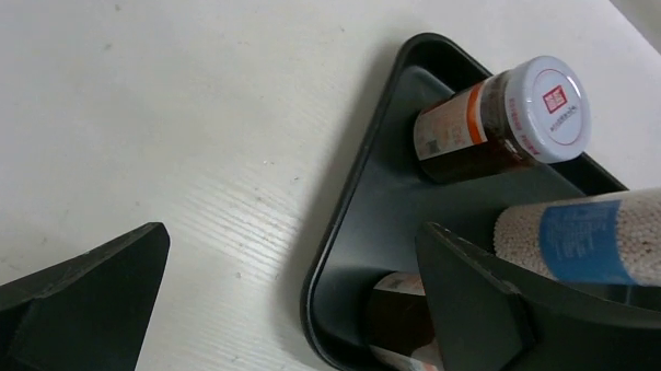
Is the gap between the fingertips and the red-marked white lid near (546,103) smaller than 0.12 metres?
no
Is the gap between the fingertips and the black tray near (389,200) smaller than 0.2 metres?
yes
